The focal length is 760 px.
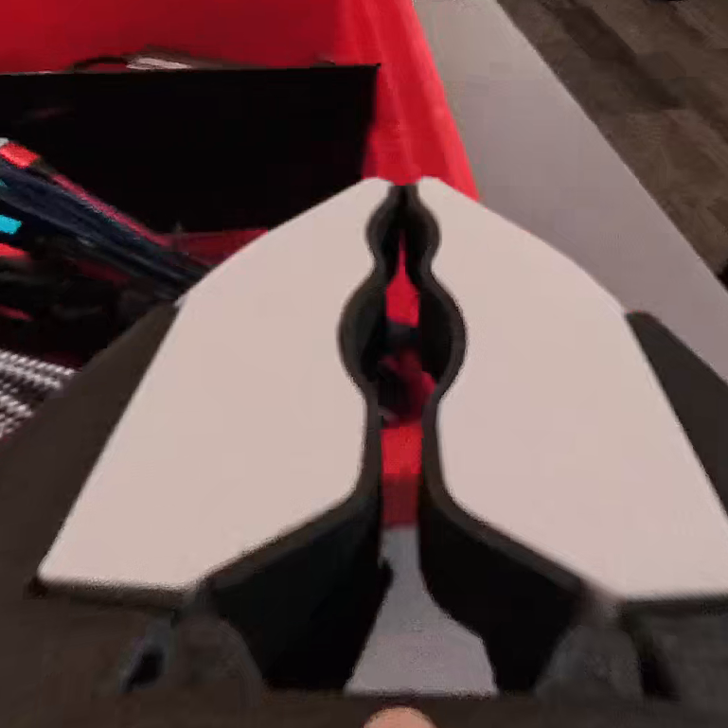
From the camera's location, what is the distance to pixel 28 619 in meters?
0.068

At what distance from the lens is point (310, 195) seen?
0.991 ft

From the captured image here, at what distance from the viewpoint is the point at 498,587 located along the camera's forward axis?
74 mm

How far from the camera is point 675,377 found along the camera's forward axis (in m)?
0.087

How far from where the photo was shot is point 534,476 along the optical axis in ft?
0.254

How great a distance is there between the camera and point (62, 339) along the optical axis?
9.76 inches
